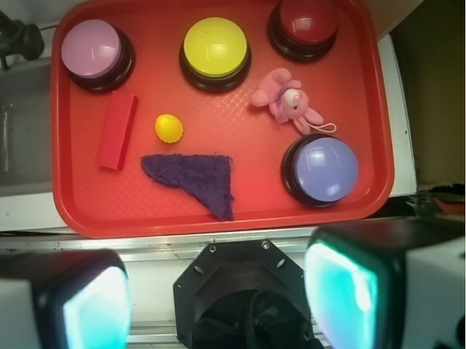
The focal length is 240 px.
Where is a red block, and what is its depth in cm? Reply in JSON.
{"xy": [117, 131], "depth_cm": 28.8}
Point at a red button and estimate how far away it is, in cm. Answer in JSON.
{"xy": [304, 21], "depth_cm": 27.4}
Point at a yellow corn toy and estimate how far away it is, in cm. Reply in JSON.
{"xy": [168, 128], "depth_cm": 28.0}
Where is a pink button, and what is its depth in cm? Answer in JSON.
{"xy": [92, 50], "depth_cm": 27.2}
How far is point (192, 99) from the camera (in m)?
0.303
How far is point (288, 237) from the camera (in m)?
0.293
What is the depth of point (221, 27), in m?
0.272
